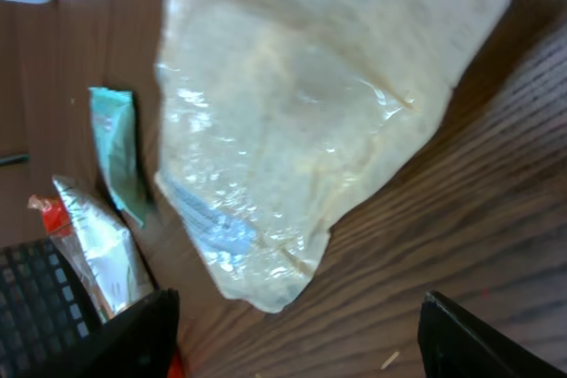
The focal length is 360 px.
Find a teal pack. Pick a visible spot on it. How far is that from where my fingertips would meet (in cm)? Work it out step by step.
Where the fingertips would meet: at (295, 310), depth: about 9.5 cm
Teal pack: at (114, 121), depth: about 30.4 cm
Ahead = object depth - fingertip depth = 30.4 - 9.5 = 20.9 cm
Right of the fingertips: about -15.7 cm
Down from the fingertips: about -8.5 cm
Distance = sqrt(ahead^2 + right^2 + down^2) = sqrt(20.9^2 + (-15.7)^2 + (-8.5)^2) = 27.5 cm
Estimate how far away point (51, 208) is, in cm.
46.3
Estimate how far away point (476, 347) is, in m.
0.07
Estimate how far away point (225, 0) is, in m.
0.14
